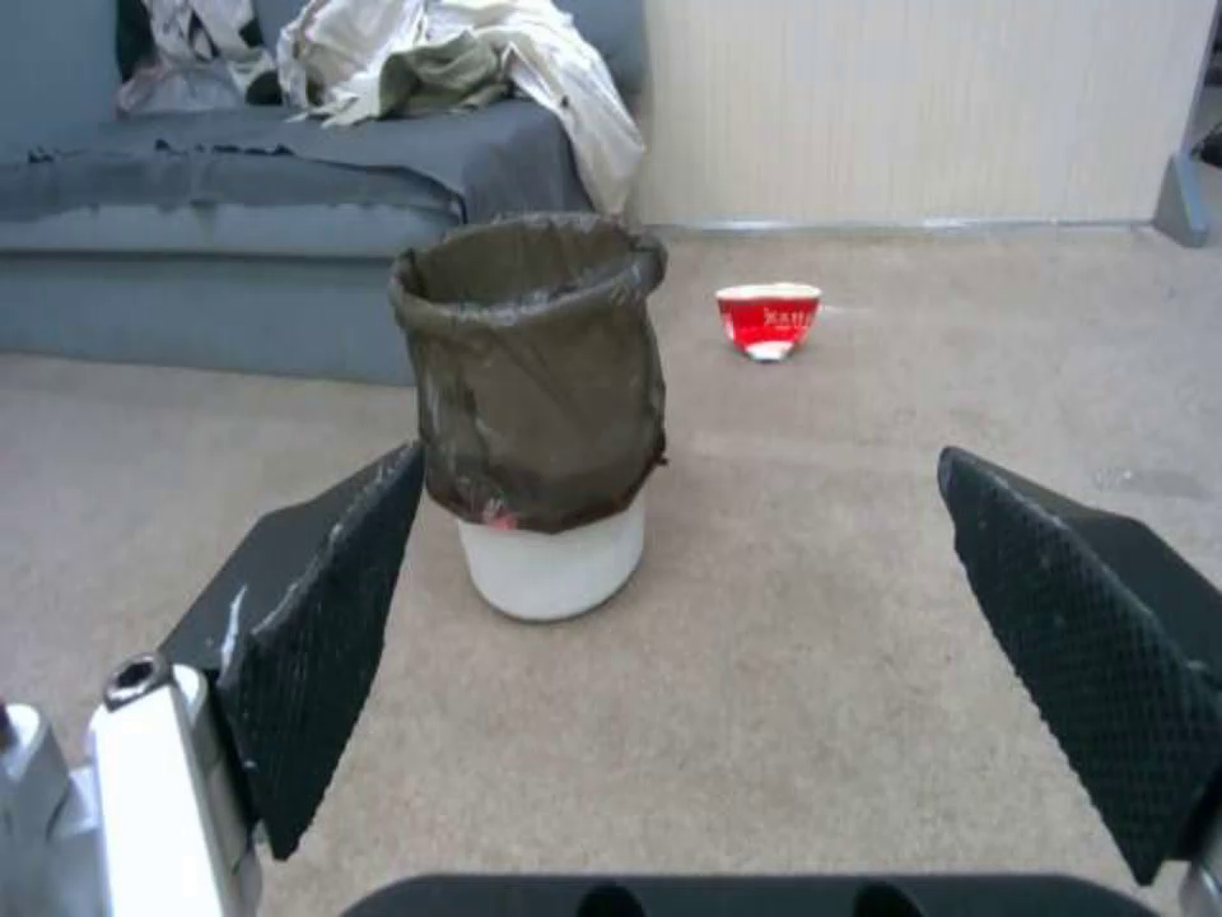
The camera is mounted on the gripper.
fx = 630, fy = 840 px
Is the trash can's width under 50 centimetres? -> yes
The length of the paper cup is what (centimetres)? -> 14.0 centimetres
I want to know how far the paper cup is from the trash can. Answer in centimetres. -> 59.1 centimetres
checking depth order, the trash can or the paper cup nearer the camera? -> the trash can
